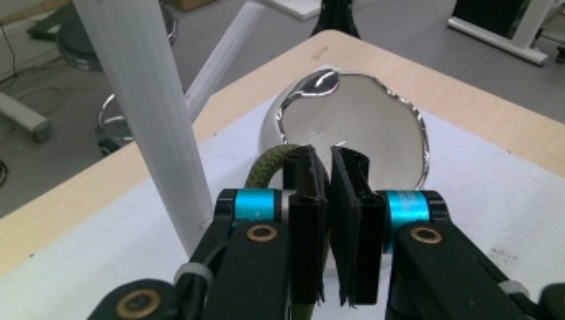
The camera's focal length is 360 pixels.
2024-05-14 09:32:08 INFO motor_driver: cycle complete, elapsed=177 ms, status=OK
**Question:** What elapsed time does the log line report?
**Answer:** 177 ms

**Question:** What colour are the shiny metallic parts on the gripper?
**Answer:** Bright blue

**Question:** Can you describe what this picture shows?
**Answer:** A black robotic gripper is held over a table with a white surface, near a green cord, a pale upright post and a white bowl with a shiny silver rim.

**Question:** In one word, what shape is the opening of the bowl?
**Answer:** Round

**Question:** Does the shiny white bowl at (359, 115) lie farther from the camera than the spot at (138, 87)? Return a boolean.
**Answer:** true

